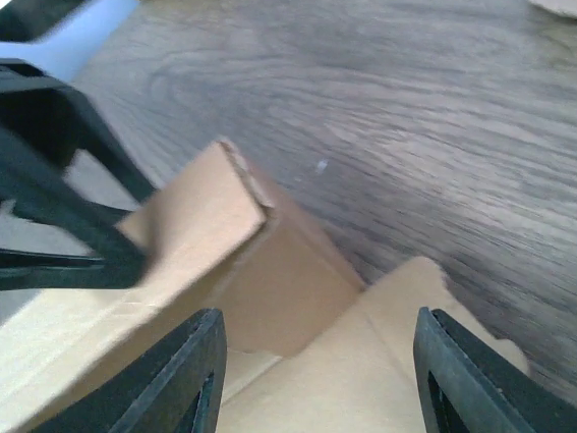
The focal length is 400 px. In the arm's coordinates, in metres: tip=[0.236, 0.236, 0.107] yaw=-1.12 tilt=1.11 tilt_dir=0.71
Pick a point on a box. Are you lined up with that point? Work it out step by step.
Box: pixel (230, 244)
Spot straight below the gripper: (421, 388)
Offset right in the picture ~ -0.039 m
Offset up in the picture ~ 0.037 m
Picture right, in the arm's axes = (cos(yaw), sin(yaw)) = (cos(-1.12), sin(-1.12)) = (0.436, -0.900)
Picture up, in the arm's axes = (-sin(yaw), cos(yaw)) = (0.900, 0.436)
Move = offset right * picture right + offset up * picture up = -0.039 * (0.436, -0.900) + 0.037 * (0.900, 0.436) = (0.016, 0.051) m
New position = tip + move = (0.236, 0.236) + (0.016, 0.051) = (0.252, 0.287) m
Length of the move = sqrt(0.016**2 + 0.051**2) = 0.053 m
Lined up (within 0.02 m)? 0.053 >= 0.02, so no
